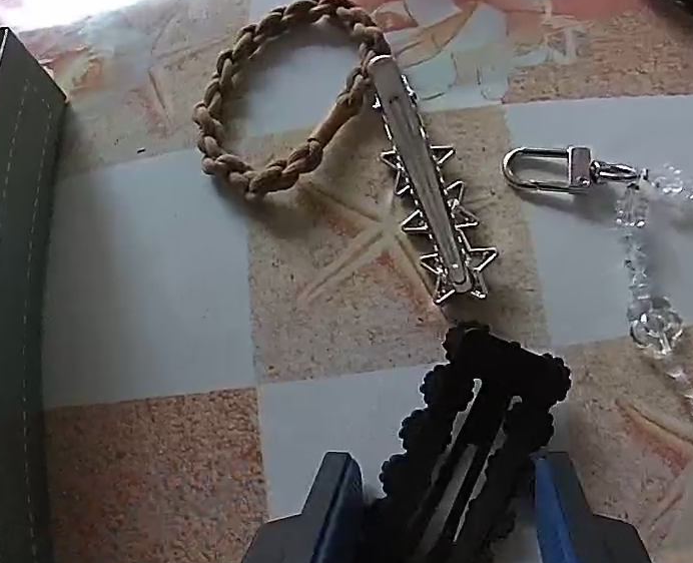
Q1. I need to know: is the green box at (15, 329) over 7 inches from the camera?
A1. Nope

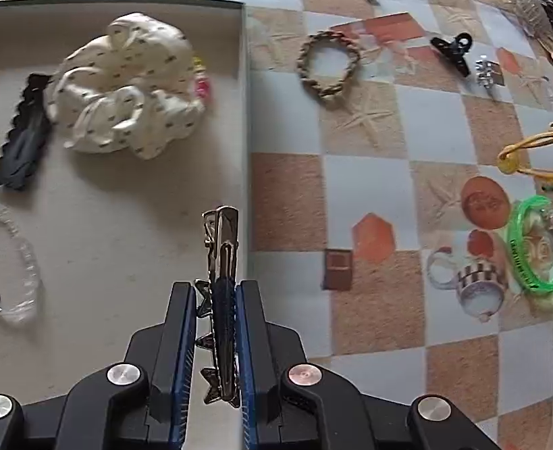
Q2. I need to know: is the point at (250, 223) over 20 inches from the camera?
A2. Nope

